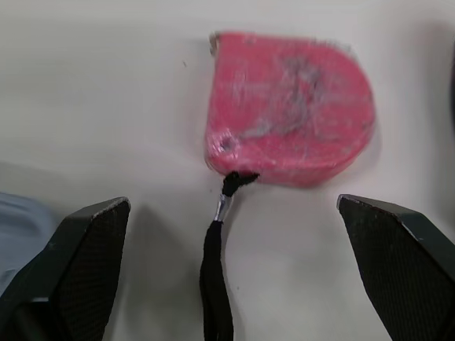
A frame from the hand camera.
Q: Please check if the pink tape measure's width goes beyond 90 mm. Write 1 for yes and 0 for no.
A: 0
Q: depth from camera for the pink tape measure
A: 105 mm
